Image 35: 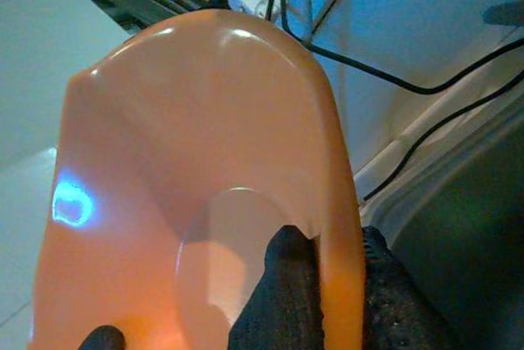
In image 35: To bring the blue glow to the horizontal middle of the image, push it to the right.
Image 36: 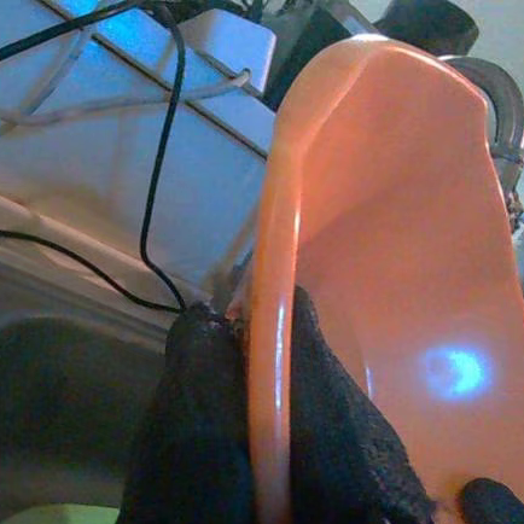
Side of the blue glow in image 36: right.
